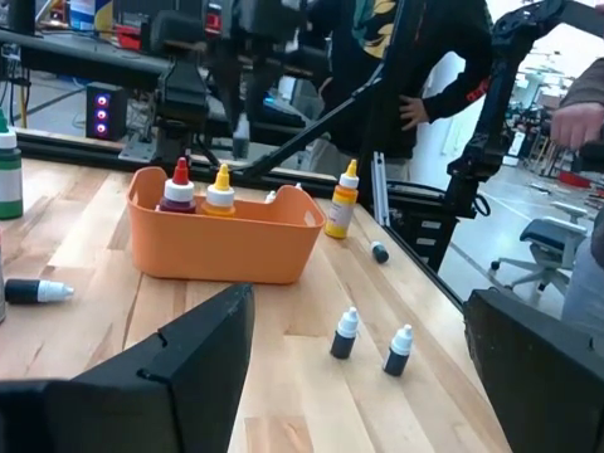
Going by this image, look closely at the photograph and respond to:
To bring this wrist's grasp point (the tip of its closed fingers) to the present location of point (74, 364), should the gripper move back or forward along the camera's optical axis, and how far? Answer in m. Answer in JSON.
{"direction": "forward", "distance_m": 0.211}

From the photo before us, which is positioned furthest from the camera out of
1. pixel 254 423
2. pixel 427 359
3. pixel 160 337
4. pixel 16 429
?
pixel 427 359

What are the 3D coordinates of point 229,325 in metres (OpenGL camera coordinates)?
(-0.014, -0.020, -0.083)

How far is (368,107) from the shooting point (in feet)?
2.505

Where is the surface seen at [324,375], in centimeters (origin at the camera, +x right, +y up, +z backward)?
(2.0, -13.5, -36.6)

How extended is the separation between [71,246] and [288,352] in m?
0.278

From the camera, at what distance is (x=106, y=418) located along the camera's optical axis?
4.5cm

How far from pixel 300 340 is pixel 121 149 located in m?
0.529

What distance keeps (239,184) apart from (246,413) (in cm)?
51.2

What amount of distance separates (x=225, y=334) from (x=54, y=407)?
4.4 centimetres

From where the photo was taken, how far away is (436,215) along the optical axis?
1.048 meters

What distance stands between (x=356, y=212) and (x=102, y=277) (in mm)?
460

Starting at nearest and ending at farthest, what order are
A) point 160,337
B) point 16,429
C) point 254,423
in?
point 16,429 → point 160,337 → point 254,423

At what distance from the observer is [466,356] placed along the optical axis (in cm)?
43.2

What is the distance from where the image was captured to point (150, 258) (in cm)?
42.6

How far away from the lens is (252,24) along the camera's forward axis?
0.414 meters

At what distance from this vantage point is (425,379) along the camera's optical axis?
385 millimetres

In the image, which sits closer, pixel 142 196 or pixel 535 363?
pixel 535 363

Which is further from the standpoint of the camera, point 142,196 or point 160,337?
point 142,196

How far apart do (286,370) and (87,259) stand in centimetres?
25.0

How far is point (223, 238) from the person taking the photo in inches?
16.75

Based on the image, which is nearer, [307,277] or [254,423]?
[254,423]

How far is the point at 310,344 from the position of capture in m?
0.399

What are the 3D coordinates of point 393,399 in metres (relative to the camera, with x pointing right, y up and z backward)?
(0.081, -0.154, -0.354)

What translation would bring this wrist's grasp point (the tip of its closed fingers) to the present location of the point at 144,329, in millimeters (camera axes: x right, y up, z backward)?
(-158, -72, -264)

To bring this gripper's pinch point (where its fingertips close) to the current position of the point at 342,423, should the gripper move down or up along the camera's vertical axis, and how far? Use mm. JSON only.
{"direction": "down", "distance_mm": 138}

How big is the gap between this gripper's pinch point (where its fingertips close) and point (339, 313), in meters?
0.353
